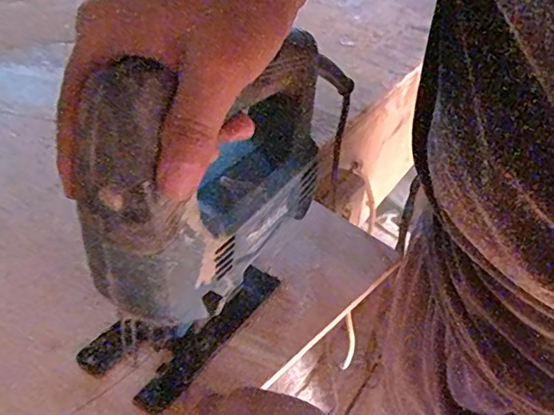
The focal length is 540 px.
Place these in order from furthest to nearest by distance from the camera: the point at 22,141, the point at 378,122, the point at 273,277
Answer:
the point at 378,122, the point at 22,141, the point at 273,277

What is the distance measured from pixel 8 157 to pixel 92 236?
0.941ft

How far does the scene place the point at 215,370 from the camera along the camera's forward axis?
0.360 m

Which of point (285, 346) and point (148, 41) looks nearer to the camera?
point (148, 41)

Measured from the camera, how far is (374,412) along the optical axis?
117.4 cm

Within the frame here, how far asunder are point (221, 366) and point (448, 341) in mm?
212

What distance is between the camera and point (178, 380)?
0.352 m

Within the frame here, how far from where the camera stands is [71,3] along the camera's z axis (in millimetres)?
868

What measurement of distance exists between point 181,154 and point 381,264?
25.2cm

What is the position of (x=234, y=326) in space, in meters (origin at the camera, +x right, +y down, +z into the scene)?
(-0.029, 0.085, 0.387)

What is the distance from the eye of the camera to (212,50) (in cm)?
25.6

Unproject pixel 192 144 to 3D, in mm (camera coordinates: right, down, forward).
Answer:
(-37, -29, 253)

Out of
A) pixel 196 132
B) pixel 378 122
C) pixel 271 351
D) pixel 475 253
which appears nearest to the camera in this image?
pixel 196 132

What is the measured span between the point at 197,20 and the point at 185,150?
2.40 inches

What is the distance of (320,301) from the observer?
0.415 meters

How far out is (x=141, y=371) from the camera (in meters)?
0.358

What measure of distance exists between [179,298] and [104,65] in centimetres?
12.7

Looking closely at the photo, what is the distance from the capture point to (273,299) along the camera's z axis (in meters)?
0.410

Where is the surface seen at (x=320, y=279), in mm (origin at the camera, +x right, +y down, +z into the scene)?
(37, 58, 434)

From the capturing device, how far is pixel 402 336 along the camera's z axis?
0.566 metres

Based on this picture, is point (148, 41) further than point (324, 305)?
No

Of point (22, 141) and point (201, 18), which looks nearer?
point (201, 18)
